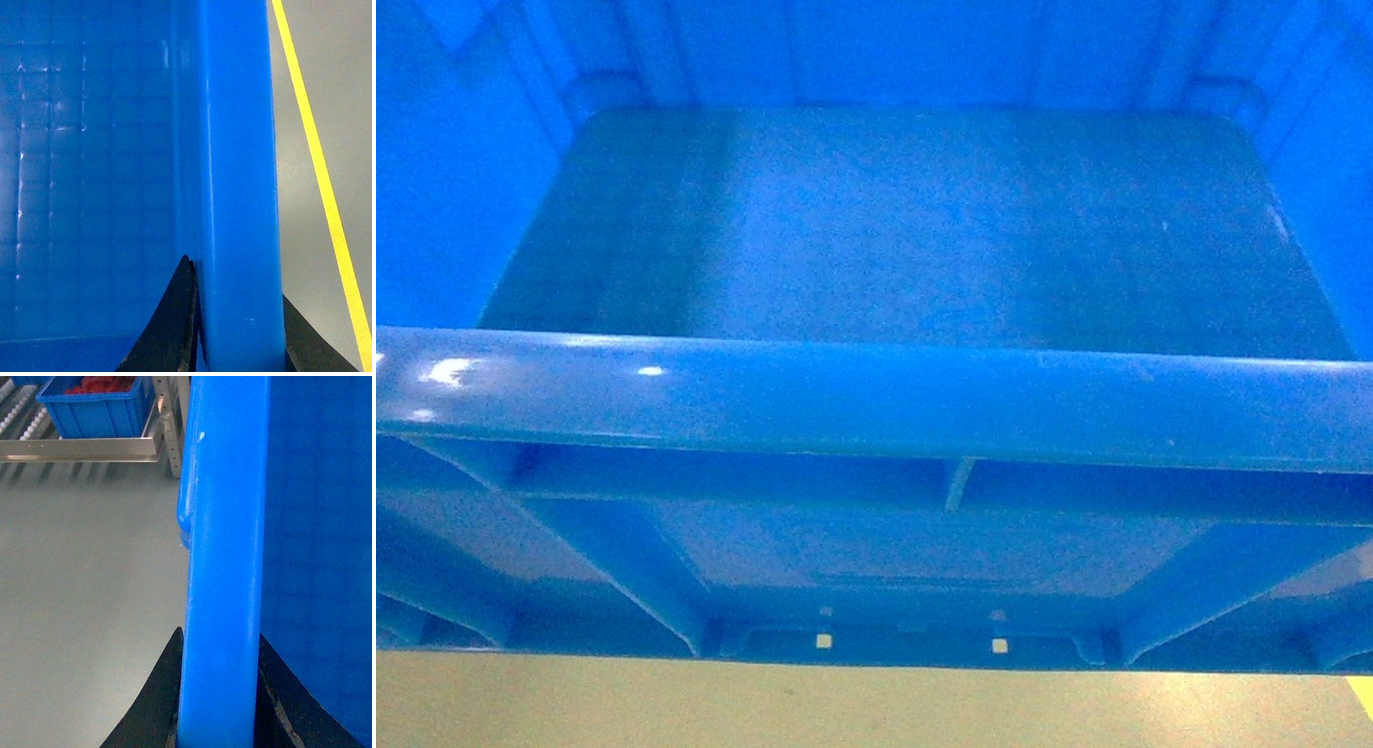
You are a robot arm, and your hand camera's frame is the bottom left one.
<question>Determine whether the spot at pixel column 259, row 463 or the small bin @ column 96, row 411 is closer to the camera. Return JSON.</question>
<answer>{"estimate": "spot at pixel column 259, row 463"}</answer>
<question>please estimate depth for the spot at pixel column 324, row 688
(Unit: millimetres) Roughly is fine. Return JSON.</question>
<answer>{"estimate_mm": 201}</answer>
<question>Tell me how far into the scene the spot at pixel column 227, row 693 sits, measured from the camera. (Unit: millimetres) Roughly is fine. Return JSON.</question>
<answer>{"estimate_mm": 64}</answer>
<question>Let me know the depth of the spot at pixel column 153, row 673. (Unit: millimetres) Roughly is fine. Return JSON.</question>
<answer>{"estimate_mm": 73}</answer>
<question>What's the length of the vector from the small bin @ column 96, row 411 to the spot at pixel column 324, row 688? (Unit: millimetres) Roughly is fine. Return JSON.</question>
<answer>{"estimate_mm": 1134}</answer>
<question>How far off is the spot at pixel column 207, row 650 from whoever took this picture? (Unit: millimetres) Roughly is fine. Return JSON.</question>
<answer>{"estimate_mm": 65}</answer>
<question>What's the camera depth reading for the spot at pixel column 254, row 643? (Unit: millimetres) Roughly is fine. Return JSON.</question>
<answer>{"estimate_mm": 66}</answer>
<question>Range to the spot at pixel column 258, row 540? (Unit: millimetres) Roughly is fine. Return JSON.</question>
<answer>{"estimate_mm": 69}</answer>
